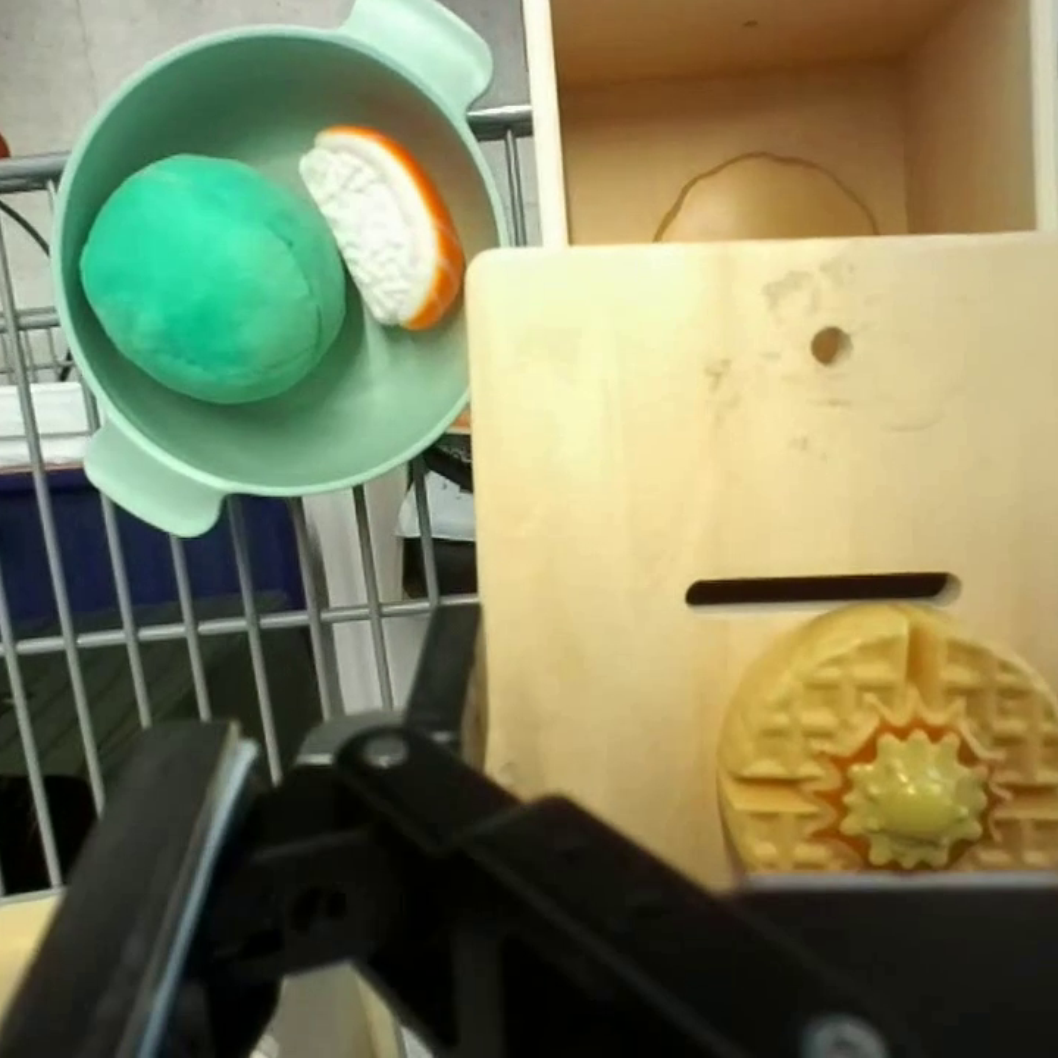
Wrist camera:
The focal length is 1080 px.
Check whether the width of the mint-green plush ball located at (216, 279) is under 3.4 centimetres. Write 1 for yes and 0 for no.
0

